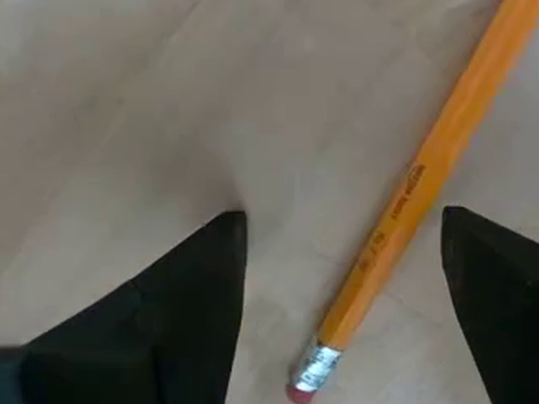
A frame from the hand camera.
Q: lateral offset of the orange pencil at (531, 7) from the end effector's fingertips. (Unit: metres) right 0.029 metres
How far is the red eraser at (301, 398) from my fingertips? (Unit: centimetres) 4.2 centimetres
